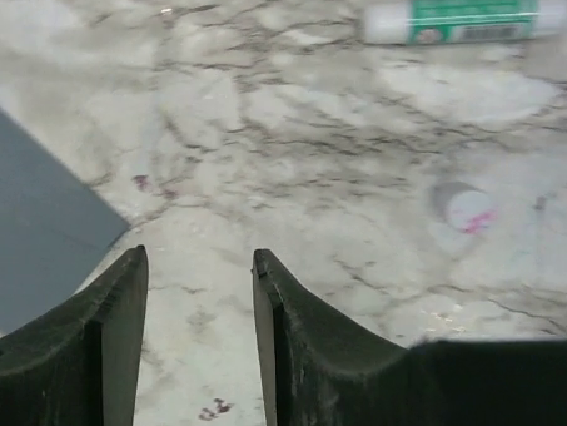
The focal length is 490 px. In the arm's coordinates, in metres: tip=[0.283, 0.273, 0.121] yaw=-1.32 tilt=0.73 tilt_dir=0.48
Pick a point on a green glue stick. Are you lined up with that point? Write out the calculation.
Green glue stick: pixel (497, 15)
Going straight down, the gripper lands at: (251, 200)
Gap right in the image ≈ 0.105 m
Gap up in the image ≈ 0.082 m
Image right, in the arm's axes = (cos(yaw), sin(yaw)) = (cos(-1.32), sin(-1.32)) = (0.248, -0.969)
Image up, in the arm's axes = (-sin(yaw), cos(yaw)) = (0.969, 0.248)
Move = gap right × image right + gap up × image up = 0.105 × (0.248, -0.969) + 0.082 × (0.969, 0.248) = (0.105, -0.081) m
Goal = tip + move = (0.283, 0.273) + (0.105, -0.081) = (0.388, 0.192) m
Distance to move = √(0.105² + (-0.081)²) = 0.133 m
Lined up (within 0.02 m)? 0.133 ≥ 0.02, so no
